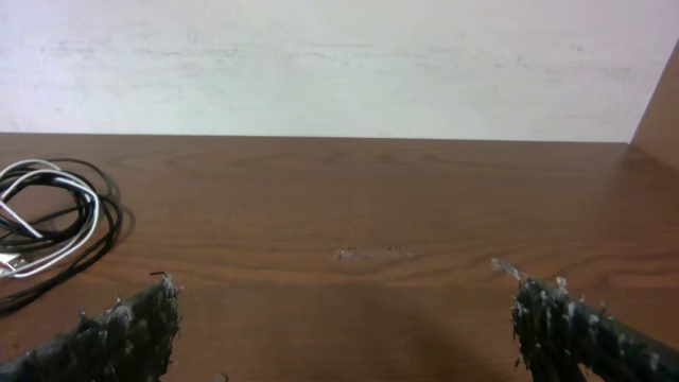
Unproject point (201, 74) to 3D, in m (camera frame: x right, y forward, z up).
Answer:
(-0.222, 0.562, 0.188)

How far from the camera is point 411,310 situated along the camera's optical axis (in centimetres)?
30.1

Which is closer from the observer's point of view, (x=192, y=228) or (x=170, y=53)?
(x=192, y=228)

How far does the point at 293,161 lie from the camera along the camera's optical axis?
53.8 centimetres

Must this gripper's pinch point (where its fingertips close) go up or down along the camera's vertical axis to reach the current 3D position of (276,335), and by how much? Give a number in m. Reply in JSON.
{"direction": "down", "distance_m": 0.083}

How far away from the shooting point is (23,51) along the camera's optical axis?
54.2 cm

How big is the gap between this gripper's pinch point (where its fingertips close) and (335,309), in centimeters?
21.7

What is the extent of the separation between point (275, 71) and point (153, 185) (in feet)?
0.845

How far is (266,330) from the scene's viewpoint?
279 millimetres

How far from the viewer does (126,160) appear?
52.5 cm

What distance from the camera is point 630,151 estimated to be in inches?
23.87

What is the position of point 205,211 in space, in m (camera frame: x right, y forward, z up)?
(-0.159, 0.417, -0.027)

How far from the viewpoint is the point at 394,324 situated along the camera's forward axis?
28.9 centimetres

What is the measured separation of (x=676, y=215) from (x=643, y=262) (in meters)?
0.141

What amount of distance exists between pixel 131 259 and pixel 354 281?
22.5 centimetres

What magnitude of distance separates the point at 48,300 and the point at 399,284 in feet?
1.026

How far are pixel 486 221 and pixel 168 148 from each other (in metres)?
0.495

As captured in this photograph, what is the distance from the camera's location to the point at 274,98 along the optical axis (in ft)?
1.917

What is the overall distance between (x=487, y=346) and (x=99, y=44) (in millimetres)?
662

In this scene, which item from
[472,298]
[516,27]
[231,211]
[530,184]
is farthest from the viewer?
[516,27]

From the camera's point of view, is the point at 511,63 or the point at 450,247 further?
the point at 511,63

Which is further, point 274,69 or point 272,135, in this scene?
point 272,135

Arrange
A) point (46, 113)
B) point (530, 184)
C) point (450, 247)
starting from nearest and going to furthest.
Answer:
point (450, 247) → point (530, 184) → point (46, 113)

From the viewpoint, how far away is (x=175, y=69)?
1.830ft

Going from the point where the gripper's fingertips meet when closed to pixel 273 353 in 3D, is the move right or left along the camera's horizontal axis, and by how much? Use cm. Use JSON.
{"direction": "left", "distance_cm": 4.8}

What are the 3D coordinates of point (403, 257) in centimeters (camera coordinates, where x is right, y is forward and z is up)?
(7.0, 35.8, -7.1)

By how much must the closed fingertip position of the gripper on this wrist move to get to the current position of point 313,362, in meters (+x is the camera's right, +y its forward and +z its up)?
(-0.017, 0.163, -0.095)
